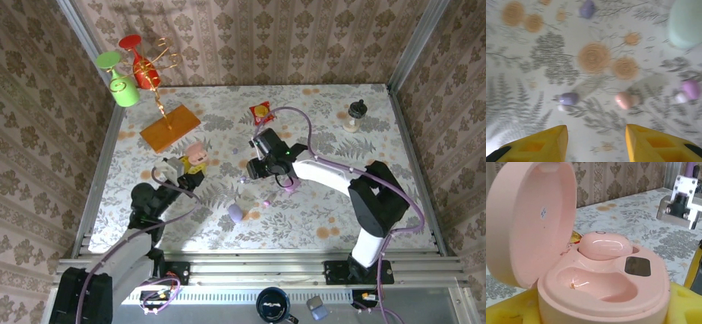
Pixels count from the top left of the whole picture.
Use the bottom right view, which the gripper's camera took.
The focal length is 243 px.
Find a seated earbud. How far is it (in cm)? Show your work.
Pixel: (603, 245)
Endpoints: (578, 246), (632, 246)
Size in the image = 632 - 578 = 54 px
Real size: about 2.1 cm
Distance = focal length * real size / size in the image = 243 * 2.1 / 54 = 9.5 cm
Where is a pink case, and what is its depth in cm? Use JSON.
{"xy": [605, 318], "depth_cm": 5.6}
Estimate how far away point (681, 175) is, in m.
0.231
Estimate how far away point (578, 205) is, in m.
0.730
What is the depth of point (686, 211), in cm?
23.8
